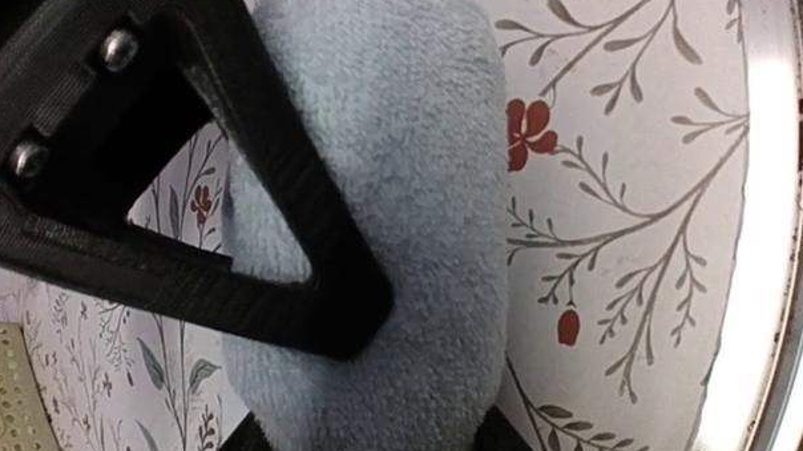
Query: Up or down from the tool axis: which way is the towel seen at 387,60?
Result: up
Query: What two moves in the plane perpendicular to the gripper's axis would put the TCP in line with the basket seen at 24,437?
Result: left 29.1 centimetres, down 20.6 centimetres
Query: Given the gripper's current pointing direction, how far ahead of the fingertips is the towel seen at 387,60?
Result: about 2.0 centimetres
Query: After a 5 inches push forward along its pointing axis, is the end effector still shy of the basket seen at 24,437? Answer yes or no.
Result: no
